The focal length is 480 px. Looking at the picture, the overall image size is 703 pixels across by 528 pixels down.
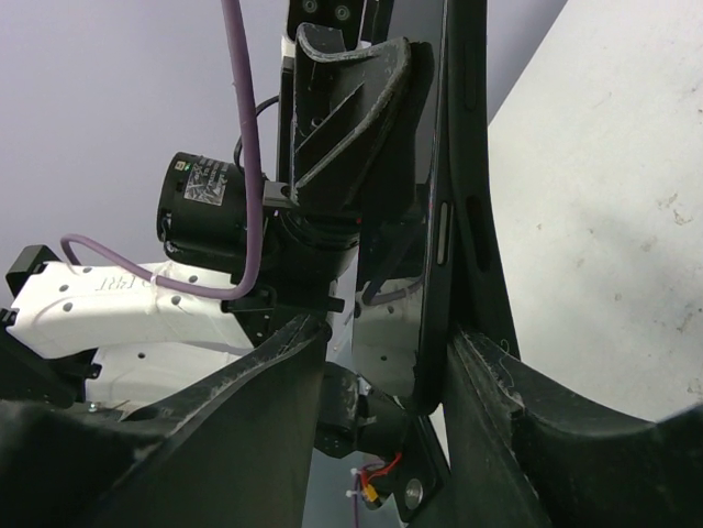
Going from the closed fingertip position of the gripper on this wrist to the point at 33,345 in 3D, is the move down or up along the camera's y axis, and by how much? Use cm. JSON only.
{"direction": "down", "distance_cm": 4.6}

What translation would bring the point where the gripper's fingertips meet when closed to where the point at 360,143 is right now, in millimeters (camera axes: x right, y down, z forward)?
(-6, -60, 17)

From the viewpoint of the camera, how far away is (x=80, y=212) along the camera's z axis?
2.262ft

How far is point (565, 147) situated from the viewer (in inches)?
19.92

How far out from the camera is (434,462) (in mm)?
497

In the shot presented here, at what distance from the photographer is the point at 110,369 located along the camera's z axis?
0.443m

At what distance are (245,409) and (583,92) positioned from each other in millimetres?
555

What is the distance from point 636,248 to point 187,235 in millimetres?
345

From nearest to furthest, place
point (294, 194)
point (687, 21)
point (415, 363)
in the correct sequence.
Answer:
1. point (415, 363)
2. point (294, 194)
3. point (687, 21)

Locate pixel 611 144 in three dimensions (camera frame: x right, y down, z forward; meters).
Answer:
(0.254, -0.117, 0.445)

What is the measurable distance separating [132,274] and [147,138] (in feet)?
1.124

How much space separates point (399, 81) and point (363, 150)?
0.032m

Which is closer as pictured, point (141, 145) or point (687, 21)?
point (687, 21)

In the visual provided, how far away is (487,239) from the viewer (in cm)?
11.8

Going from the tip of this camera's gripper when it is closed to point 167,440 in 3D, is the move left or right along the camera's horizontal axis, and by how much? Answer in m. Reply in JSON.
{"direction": "left", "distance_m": 0.026}

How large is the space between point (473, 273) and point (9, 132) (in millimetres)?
708

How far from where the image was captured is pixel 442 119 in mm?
119

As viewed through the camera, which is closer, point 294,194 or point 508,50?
point 294,194

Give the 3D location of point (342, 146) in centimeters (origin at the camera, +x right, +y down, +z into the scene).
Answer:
(-0.3, -4.2, 17.0)

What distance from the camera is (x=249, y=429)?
0.236 feet

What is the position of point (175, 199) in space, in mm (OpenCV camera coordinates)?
(-98, -36, 276)

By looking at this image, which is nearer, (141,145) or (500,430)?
(500,430)

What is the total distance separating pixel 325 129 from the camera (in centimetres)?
18.9

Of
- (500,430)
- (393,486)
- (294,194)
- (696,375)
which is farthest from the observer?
(393,486)

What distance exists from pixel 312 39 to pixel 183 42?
46.2cm

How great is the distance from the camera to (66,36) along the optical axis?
0.587 metres

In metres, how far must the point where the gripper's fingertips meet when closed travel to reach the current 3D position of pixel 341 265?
0.155
